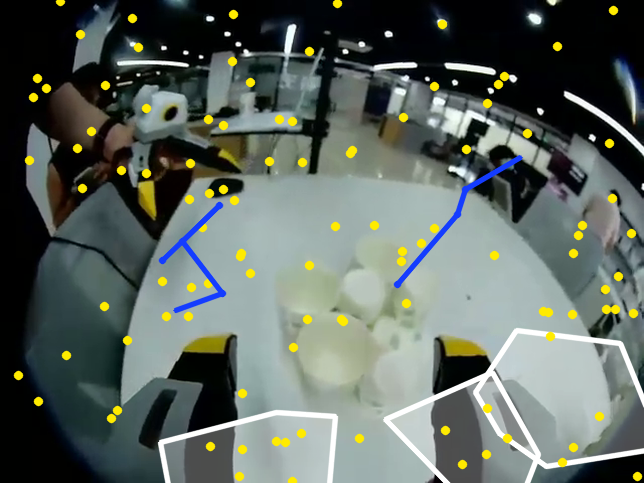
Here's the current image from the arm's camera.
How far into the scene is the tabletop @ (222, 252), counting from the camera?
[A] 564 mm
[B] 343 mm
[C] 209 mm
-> [B]
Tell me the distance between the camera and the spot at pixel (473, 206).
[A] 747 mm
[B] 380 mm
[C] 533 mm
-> [A]
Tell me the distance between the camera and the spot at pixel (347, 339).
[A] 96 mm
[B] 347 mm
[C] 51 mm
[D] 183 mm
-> [D]
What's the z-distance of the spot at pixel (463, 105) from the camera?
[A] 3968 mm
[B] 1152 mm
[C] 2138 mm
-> [A]
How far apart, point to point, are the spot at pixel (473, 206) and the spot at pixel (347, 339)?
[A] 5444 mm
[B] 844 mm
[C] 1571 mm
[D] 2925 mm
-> [B]
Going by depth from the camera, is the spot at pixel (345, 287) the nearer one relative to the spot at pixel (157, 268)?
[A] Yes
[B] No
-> [A]
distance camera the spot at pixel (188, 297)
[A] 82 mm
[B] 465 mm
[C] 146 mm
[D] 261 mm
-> [D]
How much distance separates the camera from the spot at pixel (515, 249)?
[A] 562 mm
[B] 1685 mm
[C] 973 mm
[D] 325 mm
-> [A]
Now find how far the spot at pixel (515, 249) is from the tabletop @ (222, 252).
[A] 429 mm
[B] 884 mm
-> [B]
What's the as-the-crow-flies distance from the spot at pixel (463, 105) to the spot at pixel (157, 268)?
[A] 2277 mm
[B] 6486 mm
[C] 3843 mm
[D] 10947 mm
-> [B]
